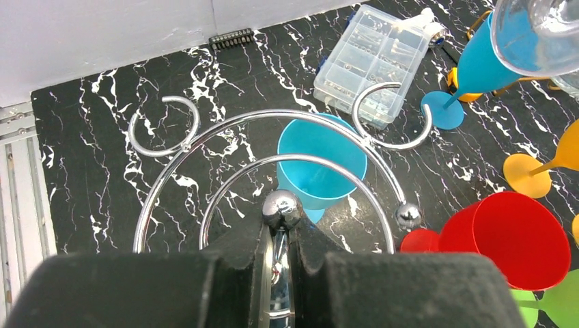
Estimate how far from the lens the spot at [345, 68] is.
46.1 cm
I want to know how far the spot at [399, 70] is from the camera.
47.0 cm
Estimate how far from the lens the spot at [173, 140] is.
44.0 cm
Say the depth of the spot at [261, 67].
50.1 cm
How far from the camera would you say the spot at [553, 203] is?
44.5 cm
